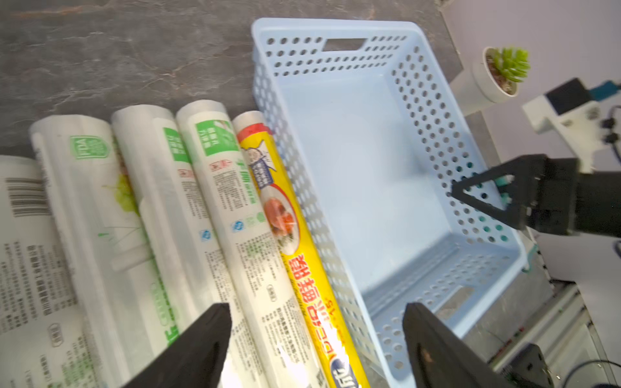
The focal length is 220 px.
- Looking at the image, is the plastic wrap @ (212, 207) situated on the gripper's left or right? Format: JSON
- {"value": "left"}
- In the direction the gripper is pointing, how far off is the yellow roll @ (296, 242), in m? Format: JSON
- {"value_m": 0.106}
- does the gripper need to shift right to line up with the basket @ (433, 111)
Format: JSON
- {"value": true}
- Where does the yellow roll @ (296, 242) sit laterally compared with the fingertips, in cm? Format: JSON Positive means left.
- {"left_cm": 1.5}
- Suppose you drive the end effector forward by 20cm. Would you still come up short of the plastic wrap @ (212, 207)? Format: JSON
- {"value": false}
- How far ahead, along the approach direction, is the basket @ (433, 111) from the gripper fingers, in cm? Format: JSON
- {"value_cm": 28.3}
